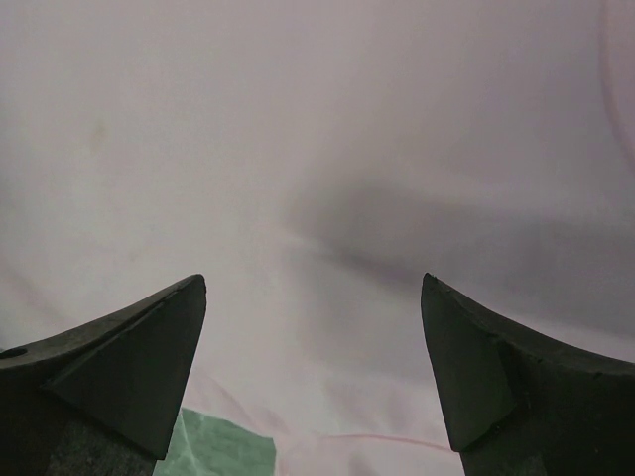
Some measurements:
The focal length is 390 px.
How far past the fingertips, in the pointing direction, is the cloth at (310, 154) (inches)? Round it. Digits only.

2

